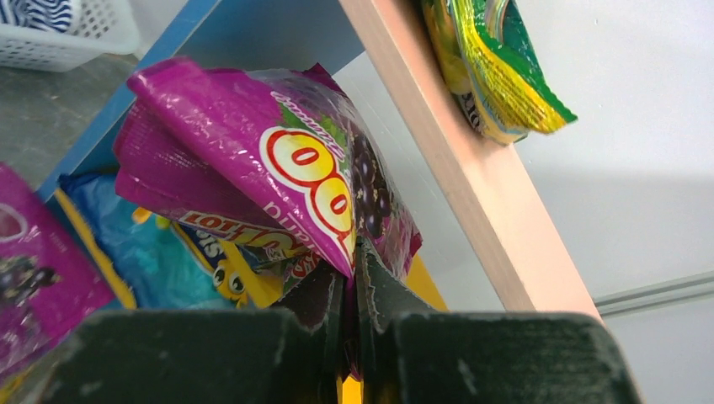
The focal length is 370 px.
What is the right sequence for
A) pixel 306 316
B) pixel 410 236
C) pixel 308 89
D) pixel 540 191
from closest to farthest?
pixel 306 316
pixel 308 89
pixel 410 236
pixel 540 191

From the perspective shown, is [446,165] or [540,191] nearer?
[446,165]

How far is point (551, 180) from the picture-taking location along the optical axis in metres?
0.571

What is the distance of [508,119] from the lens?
148 mm

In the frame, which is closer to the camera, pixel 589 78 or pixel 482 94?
pixel 482 94

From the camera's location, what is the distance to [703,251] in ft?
1.946

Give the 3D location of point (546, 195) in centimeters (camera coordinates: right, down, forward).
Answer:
(31.1, -1.2, 58.8)

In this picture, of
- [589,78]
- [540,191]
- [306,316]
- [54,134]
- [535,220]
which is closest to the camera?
[306,316]

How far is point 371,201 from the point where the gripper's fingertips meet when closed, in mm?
19

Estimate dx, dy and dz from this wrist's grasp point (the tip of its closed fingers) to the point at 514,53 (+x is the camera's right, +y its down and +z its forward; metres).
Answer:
(0.069, -0.080, 0.003)

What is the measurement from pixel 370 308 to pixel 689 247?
754mm

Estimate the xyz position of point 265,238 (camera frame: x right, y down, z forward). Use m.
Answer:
(-0.032, 0.013, 0.130)

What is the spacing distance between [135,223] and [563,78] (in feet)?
1.718

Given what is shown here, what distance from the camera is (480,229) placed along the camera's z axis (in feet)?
0.484

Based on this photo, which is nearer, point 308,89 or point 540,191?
point 308,89

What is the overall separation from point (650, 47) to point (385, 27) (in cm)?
48.3

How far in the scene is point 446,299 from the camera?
2.562 feet

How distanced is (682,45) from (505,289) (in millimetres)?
495

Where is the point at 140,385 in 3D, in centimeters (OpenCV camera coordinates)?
(-1.8, 1.5, 3.0)

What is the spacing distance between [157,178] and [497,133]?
5.55 inches

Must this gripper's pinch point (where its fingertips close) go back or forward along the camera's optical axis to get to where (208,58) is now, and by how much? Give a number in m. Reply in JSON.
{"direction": "forward", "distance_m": 0.056}

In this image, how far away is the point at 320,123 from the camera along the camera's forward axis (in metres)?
0.126

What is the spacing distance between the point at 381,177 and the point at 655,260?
2.269 ft

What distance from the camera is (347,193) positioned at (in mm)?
115

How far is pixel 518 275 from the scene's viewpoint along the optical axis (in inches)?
5.82

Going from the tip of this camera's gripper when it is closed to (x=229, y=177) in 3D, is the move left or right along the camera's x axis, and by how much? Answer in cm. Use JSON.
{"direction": "left", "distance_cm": 3.3}

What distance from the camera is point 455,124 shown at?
0.164 meters
